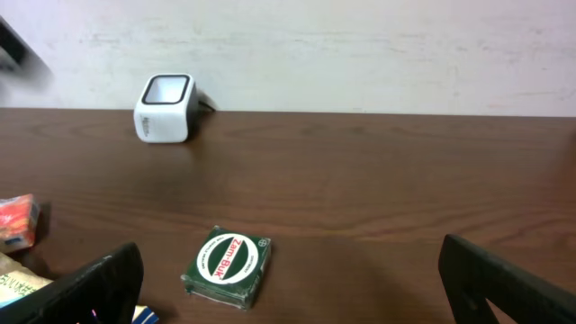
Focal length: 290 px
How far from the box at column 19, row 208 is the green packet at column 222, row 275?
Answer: 25.7 centimetres
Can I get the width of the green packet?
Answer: 6.3 centimetres
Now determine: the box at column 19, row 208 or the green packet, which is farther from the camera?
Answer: the box
